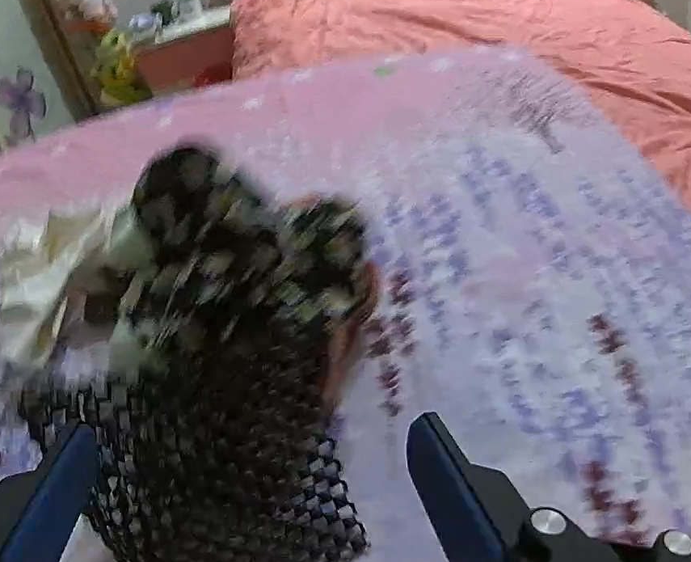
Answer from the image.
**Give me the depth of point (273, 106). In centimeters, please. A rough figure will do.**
37 centimeters

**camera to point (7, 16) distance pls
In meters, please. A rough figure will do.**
1.45 meters

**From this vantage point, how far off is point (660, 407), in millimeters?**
158 millimeters

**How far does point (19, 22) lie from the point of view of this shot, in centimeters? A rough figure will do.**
154 centimeters

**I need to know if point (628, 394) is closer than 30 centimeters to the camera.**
yes

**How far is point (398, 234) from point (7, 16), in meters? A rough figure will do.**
2.08 meters

